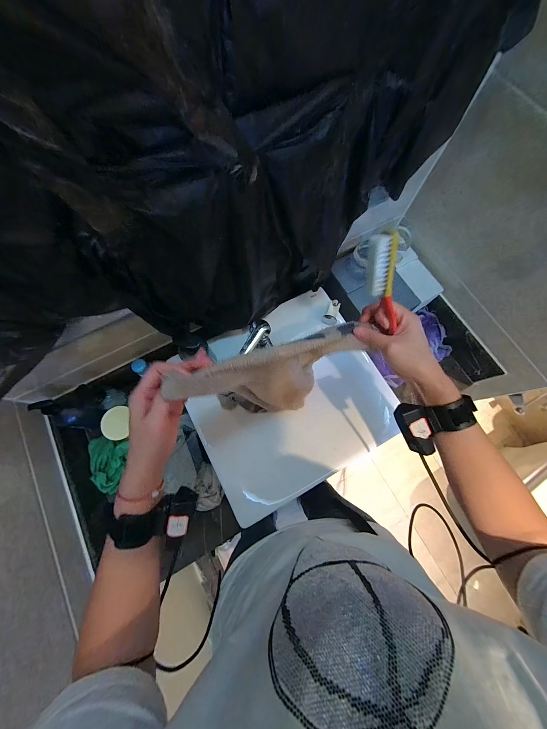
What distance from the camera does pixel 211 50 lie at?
223 millimetres

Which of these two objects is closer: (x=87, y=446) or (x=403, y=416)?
(x=403, y=416)

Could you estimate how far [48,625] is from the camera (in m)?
0.408

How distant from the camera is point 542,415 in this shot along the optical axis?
127.4 cm

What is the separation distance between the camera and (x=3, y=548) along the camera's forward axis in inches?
16.44

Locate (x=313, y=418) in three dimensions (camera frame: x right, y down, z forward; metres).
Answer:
(0.106, 0.146, 0.671)

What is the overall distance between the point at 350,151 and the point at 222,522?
0.820m

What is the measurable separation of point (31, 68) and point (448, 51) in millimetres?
463

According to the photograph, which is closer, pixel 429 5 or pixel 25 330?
pixel 429 5

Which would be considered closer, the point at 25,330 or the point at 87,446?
the point at 25,330

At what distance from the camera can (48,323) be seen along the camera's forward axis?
0.374m

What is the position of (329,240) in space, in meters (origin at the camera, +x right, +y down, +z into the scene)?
(0.111, -0.246, 0.497)

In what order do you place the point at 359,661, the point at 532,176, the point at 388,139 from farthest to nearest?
1. the point at 532,176
2. the point at 388,139
3. the point at 359,661

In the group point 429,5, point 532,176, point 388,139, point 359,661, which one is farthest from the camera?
point 532,176

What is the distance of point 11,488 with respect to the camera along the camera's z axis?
479 mm

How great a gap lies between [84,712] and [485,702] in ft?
0.990

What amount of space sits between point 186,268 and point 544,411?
1.767m

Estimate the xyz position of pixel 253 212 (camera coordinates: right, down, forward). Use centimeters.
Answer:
(-3.0, -22.8, 37.6)

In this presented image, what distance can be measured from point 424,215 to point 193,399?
0.776 m

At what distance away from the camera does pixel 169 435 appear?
299 millimetres

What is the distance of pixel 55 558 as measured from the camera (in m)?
0.480

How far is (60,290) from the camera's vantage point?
0.343 meters

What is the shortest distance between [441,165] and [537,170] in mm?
198
